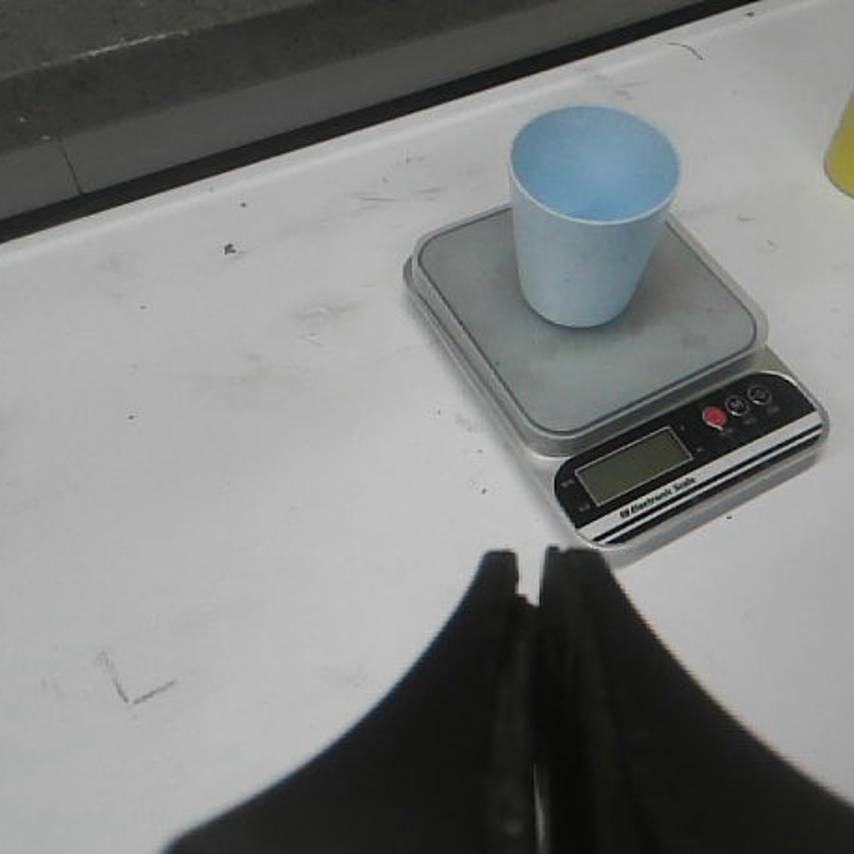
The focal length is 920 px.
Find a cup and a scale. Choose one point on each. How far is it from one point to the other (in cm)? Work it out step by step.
Cup: pixel (592, 167), depth: about 43.3 cm
Scale: pixel (650, 420), depth: about 43.7 cm
Difference in the image plane: about 12.2 cm
Depth difference = 43.7 - 43.3 = 0.4 cm
Total distance = sqrt(difference in the image plane^2 + depth difference^2) = sqrt(12.2^2 + 0.4^2) = 12.2 cm
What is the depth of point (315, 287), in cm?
50.0
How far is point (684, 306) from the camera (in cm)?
46.3
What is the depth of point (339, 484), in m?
0.431
